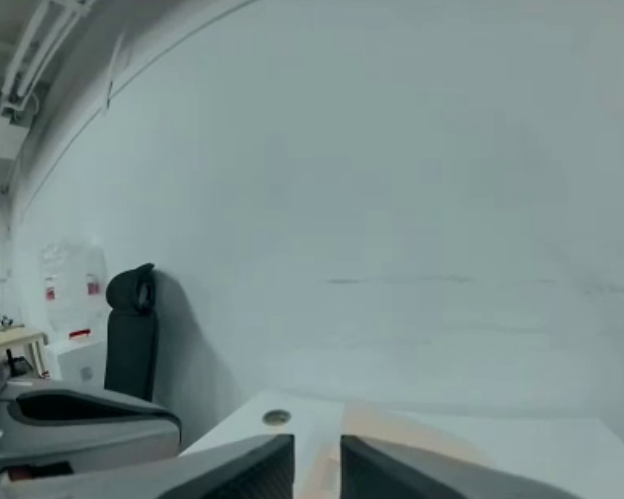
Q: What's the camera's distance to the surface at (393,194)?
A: Looks like 524 mm.
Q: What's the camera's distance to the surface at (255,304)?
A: Looks like 624 mm.
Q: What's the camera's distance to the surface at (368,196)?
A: Looks like 545 mm.
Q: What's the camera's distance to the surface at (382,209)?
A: Looks like 531 mm.
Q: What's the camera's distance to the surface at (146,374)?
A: Looks like 517 mm.
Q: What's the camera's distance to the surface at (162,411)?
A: Looks like 107 mm.
